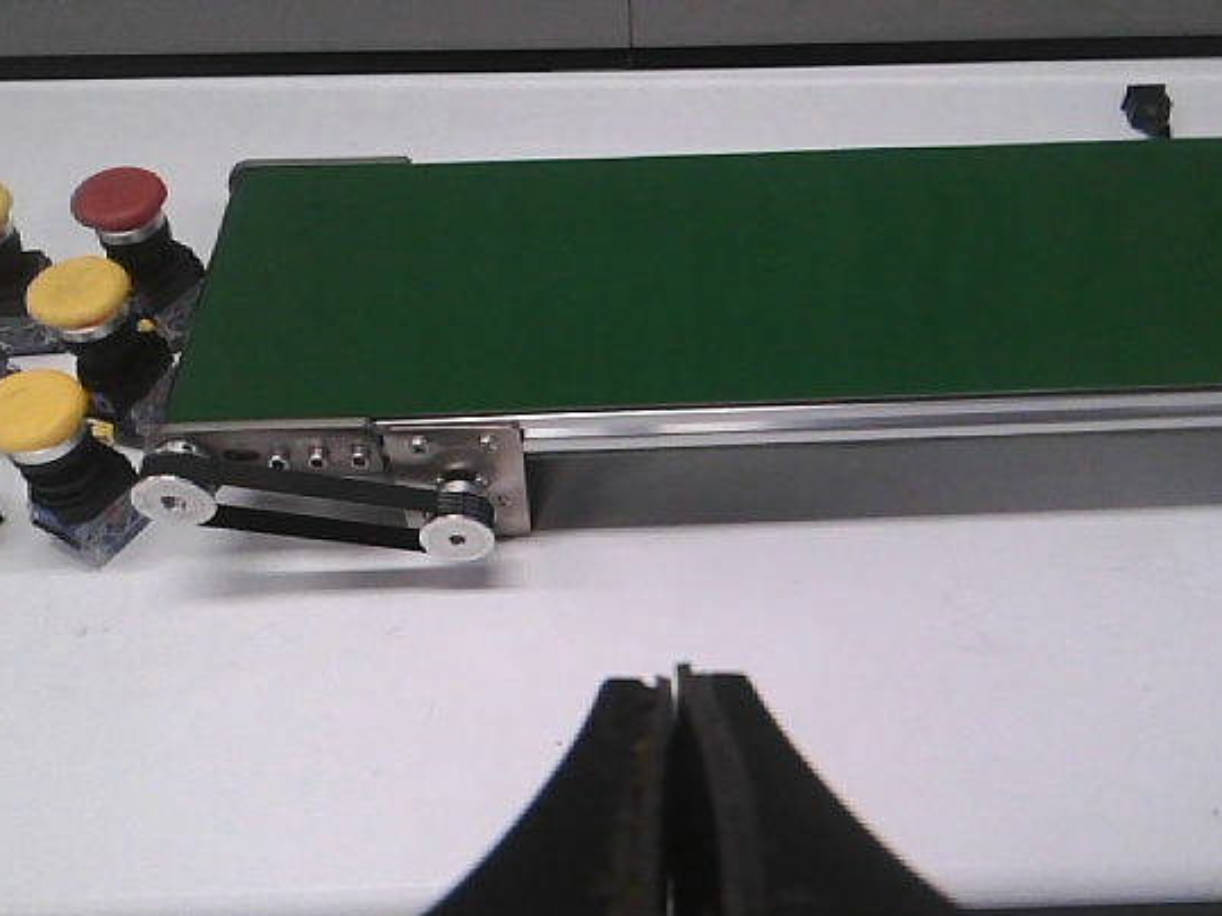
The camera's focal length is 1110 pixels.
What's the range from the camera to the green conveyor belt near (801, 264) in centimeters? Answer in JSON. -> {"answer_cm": 45.0}
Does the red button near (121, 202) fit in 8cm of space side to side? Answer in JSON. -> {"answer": true}
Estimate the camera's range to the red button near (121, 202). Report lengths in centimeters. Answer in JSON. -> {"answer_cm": 46.7}
